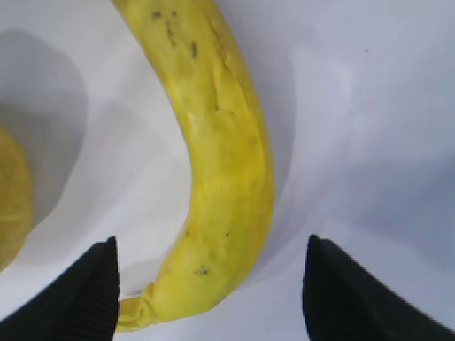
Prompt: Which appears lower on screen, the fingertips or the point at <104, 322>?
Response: The point at <104, 322> is lower in the photo.

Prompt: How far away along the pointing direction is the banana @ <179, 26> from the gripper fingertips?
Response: Something like 60 mm.

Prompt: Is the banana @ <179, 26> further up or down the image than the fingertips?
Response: In the image, the banana @ <179, 26> appears further up.

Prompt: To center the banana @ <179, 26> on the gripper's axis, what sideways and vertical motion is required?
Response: Go 9 mm to the left and 59 mm up.

